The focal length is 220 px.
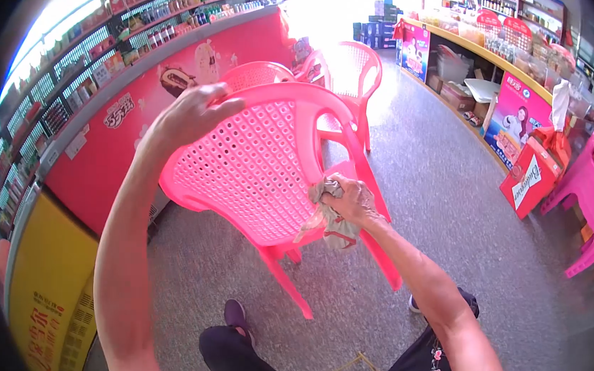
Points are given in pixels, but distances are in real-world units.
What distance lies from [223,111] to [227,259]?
90.0 cm

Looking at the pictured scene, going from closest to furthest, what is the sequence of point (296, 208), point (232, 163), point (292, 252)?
point (232, 163)
point (296, 208)
point (292, 252)

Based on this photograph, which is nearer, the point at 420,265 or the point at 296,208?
the point at 420,265

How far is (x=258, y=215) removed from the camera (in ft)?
1.455

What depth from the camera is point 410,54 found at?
6.173 ft

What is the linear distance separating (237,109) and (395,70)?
9.194 ft

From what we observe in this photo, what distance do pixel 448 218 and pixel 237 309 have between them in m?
1.073

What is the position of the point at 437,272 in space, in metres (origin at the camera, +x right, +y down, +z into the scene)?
(0.204, 0.126, 0.255)

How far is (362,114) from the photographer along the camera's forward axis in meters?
0.867

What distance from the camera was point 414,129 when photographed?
138.0 cm

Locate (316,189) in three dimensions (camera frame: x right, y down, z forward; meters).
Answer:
(0.037, 0.009, 0.420)

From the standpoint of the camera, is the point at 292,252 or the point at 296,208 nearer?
the point at 296,208

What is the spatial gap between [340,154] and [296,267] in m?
0.762

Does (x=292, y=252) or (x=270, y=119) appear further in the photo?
(x=292, y=252)

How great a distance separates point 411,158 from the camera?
1207 millimetres

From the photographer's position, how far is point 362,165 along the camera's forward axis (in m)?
0.679

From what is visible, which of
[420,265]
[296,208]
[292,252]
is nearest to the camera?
[420,265]

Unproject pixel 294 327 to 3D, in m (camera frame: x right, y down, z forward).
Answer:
(-0.023, 0.560, 0.735)

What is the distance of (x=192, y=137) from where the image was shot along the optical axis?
0.732 ft

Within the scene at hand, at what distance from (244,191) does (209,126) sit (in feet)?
0.583

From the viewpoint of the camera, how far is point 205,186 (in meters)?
0.396

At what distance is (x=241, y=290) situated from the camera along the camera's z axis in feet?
2.892

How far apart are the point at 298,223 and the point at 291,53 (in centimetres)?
154.8
